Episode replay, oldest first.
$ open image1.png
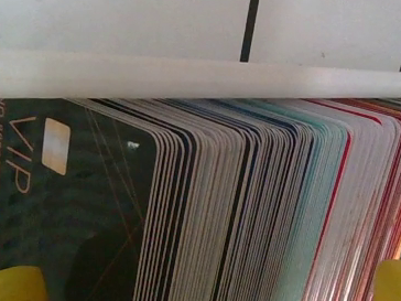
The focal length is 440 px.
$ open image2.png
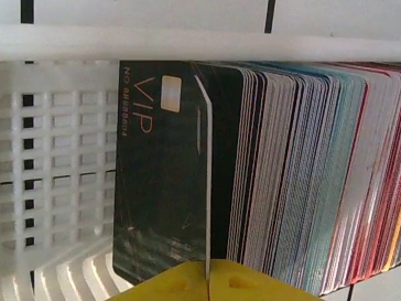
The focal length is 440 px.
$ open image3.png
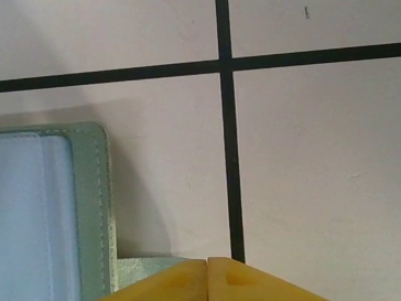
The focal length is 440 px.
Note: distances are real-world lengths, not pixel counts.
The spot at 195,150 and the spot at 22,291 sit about 0.066 m from each other.
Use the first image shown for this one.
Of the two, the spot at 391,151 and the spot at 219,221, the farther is the spot at 391,151.
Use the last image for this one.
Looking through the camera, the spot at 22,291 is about 0.131 m away.
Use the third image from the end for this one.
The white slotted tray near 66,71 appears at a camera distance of 0.076 m.
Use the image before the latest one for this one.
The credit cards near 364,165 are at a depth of 0.156 m.
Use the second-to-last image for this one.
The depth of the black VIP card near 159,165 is 0.136 m.
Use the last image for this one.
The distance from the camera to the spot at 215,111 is 0.130 m.
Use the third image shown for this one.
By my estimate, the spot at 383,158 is 0.122 m from the camera.
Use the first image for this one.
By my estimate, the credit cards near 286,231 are 0.101 m from the camera.
